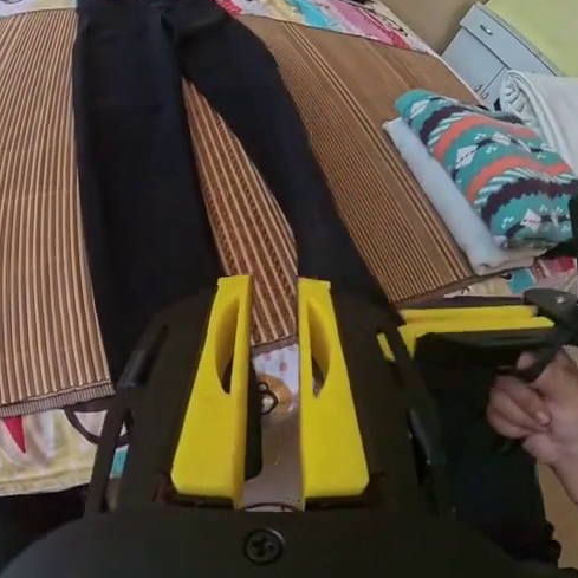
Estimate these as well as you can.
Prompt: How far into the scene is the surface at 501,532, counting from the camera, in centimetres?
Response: About 35 cm

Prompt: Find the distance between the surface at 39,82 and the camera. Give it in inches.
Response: About 17 in

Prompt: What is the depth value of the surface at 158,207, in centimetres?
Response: About 41 cm

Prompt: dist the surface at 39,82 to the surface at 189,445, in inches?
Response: About 28 in

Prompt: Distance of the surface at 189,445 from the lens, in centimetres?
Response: About 7 cm

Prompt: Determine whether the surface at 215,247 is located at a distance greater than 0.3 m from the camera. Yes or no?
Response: Yes

